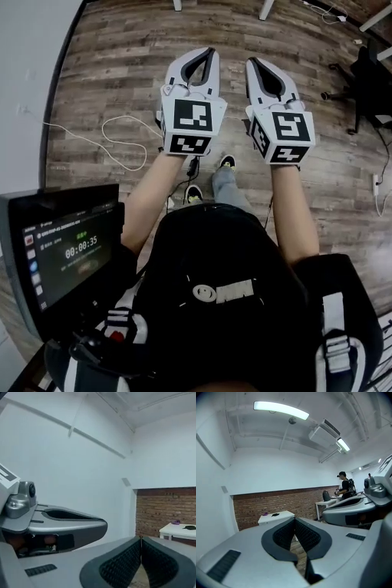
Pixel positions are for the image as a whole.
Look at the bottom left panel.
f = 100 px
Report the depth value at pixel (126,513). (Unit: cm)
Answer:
201 cm
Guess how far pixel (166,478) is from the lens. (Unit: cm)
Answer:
141 cm
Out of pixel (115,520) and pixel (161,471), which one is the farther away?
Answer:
pixel (115,520)
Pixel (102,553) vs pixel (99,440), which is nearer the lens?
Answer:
pixel (102,553)
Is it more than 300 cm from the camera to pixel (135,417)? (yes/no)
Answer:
no
